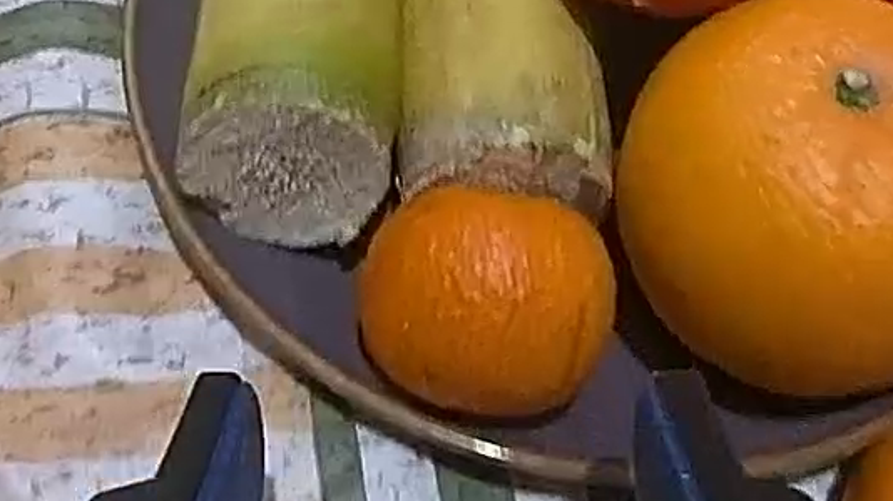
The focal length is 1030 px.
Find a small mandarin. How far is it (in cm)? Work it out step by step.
Position in the image: (487, 298)
Edge pixels: (368, 250), (600, 354)
Size in pixels = sqrt((600 - 368)^2 + (354 - 250)^2) = 254 px
Real size: about 3.7 cm
Depth = focal length * real size / size in pixels = 1030 * 3.7 / 254 = 15.0 cm
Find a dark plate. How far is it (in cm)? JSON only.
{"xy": [283, 308], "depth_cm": 16.3}
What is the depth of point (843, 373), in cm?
14.5
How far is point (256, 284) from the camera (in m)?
0.166
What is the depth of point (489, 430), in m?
0.154
